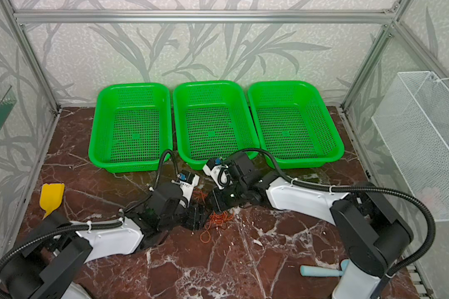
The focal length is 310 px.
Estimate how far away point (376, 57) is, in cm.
107.0
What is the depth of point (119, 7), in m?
0.965
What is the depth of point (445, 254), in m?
0.808
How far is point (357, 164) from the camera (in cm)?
106.8
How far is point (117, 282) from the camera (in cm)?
82.0
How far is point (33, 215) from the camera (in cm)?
94.1
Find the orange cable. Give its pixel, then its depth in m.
(230, 226), 0.920 m
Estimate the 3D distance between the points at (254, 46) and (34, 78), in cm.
80.8
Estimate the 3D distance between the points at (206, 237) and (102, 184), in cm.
38.3
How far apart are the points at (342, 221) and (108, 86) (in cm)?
94.4
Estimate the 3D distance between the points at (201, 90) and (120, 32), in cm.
36.8
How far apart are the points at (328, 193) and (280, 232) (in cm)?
40.4
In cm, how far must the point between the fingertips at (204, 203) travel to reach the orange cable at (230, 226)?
10.4
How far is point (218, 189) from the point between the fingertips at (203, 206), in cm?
8.8
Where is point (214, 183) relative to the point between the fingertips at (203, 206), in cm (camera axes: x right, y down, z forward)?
2.9, -7.2, -4.3
